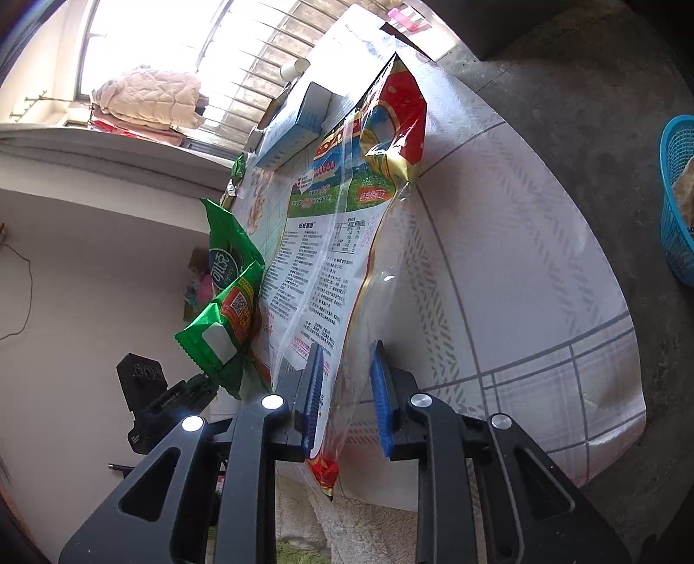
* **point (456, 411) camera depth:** 8.6 cm
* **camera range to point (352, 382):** 12.6 cm
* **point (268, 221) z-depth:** 31.4 cm
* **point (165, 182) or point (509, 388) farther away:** point (165, 182)
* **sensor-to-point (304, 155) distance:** 26.3 cm
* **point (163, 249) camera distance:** 124.5 cm
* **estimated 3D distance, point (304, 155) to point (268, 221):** 9.5 cm
